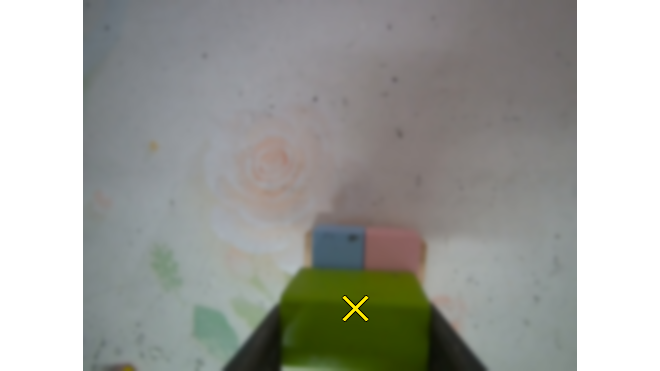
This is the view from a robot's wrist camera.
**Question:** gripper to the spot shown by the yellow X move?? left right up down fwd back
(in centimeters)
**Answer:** right: 0.2, up: 1.2 and back: 0.5

